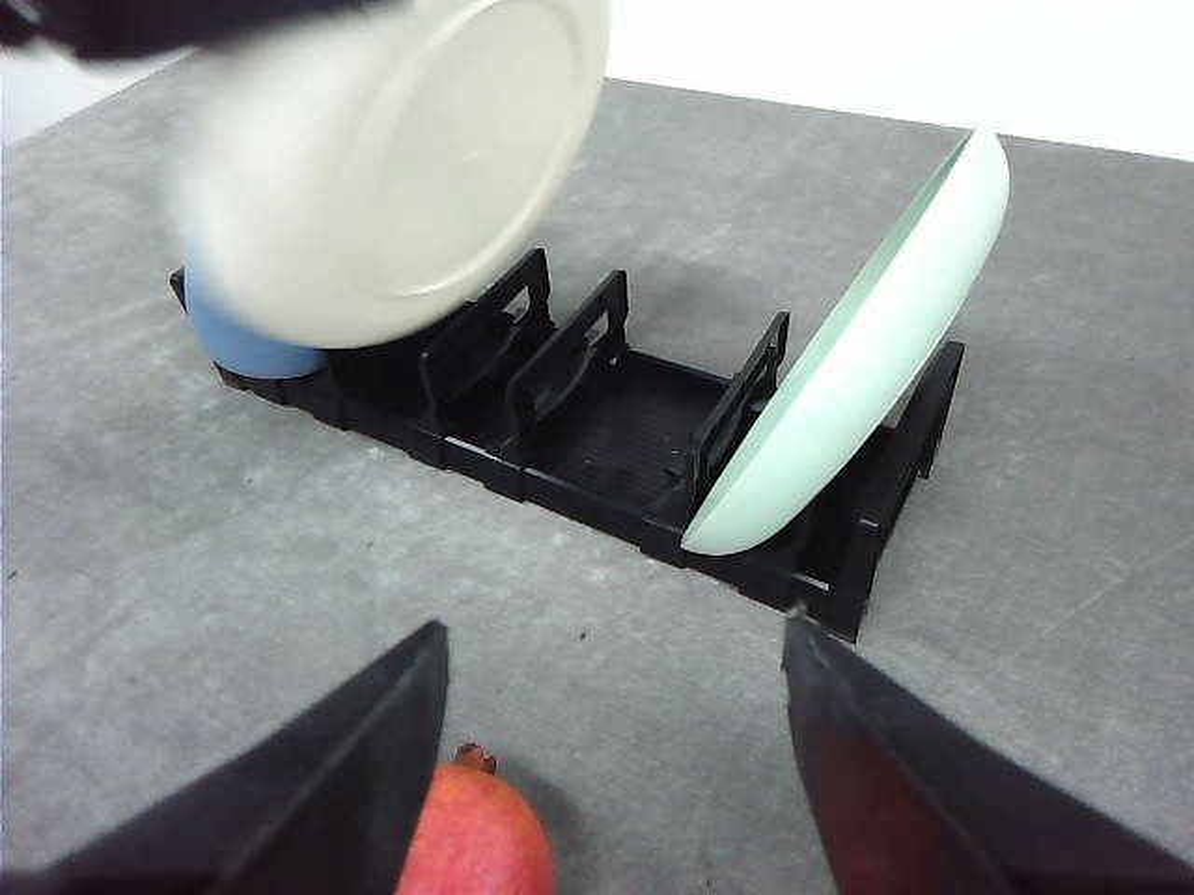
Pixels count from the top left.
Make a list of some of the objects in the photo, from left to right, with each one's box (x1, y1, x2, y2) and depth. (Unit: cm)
blue cup: [185, 259, 325, 379], 42.2 cm
black dish rack: [216, 248, 965, 641], 45.6 cm
red pomegranate: [396, 744, 552, 895], 25.6 cm

